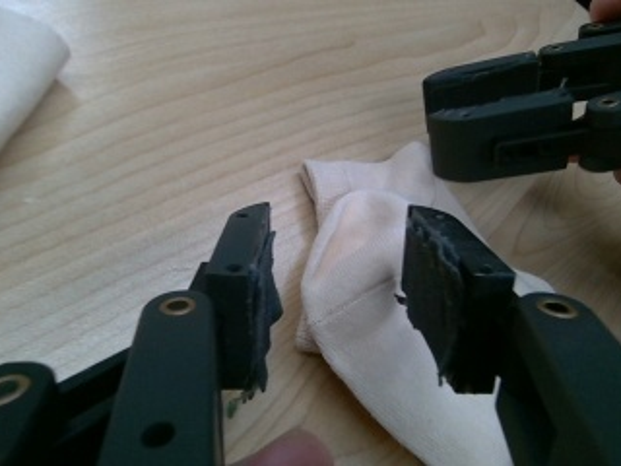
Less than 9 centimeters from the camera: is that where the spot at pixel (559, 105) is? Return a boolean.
False
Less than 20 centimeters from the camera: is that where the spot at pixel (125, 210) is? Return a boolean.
True
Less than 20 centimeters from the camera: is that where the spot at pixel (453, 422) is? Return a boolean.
True
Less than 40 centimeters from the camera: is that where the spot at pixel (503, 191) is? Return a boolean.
True
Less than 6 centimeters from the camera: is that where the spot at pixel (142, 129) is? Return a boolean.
False
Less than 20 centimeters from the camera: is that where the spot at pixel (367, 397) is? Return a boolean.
True
